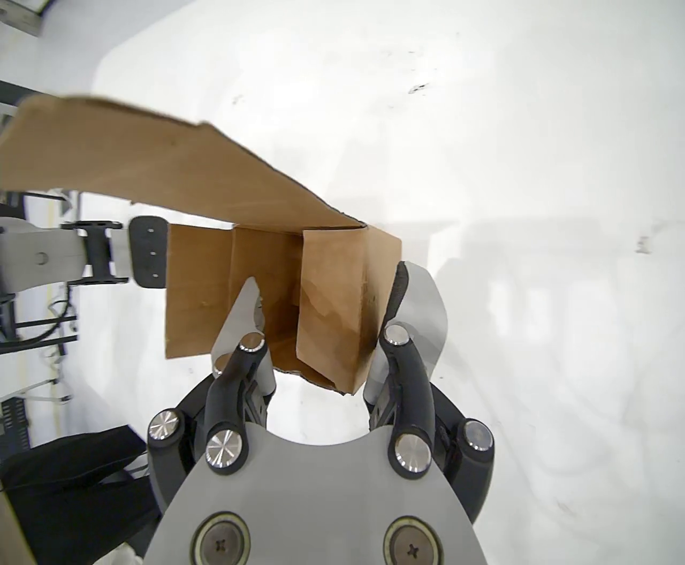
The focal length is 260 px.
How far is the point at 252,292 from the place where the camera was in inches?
4.78

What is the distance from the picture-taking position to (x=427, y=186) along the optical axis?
0.560 feet

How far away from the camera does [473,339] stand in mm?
161

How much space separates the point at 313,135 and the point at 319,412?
23.8cm

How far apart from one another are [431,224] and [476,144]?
0.057 m

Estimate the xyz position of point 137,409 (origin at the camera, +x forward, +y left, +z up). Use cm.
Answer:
(39.1, 28.5, -20.1)

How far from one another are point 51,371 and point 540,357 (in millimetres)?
3480

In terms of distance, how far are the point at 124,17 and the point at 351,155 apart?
2.386m

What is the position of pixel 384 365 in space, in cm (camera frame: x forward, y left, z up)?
(8.2, -1.9, -2.8)

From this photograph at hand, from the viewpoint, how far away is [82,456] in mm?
668

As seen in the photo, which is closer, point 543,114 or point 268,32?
point 543,114

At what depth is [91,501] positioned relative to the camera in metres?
0.617

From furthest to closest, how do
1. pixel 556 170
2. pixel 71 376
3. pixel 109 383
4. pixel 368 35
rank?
1. pixel 71 376
2. pixel 109 383
3. pixel 368 35
4. pixel 556 170

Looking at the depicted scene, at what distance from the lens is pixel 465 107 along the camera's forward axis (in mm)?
155

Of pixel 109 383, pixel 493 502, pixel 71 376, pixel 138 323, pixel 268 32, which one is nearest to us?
pixel 493 502

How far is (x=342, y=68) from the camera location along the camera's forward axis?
19.4cm

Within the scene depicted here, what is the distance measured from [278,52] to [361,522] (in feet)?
1.019

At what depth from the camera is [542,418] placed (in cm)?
14.3

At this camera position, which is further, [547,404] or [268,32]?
[268,32]

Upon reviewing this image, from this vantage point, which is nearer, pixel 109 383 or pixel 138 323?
pixel 138 323

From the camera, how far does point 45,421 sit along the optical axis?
2.386 metres

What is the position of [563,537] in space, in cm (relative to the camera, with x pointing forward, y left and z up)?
(13.6, -15.2, -16.2)

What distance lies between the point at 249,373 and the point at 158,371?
13.93 inches
